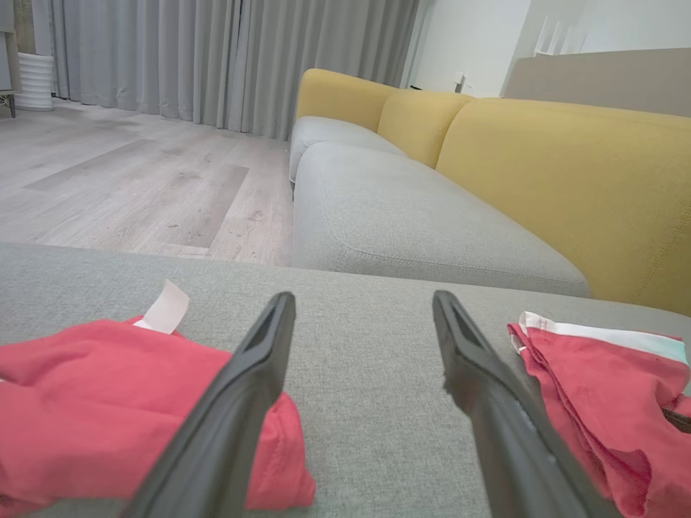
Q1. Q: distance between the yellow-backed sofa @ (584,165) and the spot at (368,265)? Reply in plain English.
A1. About 61.8 cm, straight-line.

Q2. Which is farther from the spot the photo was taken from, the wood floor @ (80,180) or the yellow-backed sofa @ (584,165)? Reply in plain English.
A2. The wood floor is the farther one.

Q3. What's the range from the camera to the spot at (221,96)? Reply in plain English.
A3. Estimated at 321.6 cm.

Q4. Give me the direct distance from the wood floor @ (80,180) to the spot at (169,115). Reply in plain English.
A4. That's roughly 205.0 cm.

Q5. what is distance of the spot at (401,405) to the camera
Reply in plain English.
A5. Close to 21.6 cm.

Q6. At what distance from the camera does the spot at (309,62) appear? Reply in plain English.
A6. The depth is 320.4 cm.

